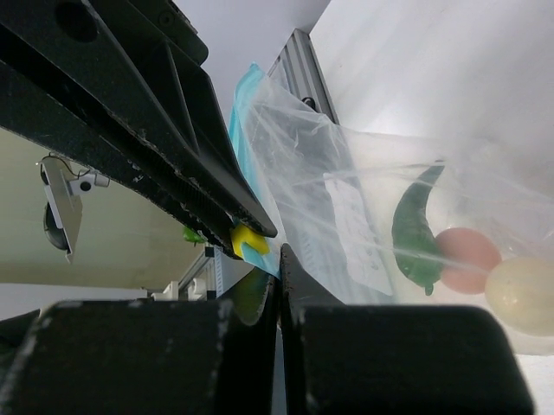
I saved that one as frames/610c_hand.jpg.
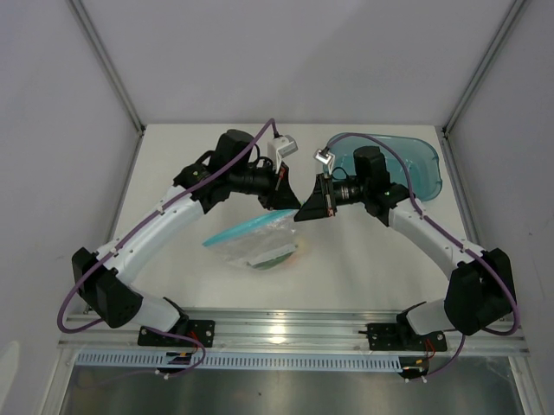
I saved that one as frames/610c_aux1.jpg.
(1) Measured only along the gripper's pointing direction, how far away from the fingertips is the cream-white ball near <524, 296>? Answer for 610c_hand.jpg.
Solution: Depth-wise, along the approach, the cream-white ball near <524, 296> lies in front of the fingers by 0.038 m.
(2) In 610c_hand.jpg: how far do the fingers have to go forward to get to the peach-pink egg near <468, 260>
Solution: Counting only the direction the gripper points, the peach-pink egg near <468, 260> is ahead of the jaw tips by 0.088 m.
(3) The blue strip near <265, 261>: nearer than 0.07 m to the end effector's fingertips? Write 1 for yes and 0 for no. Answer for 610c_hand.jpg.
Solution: 1
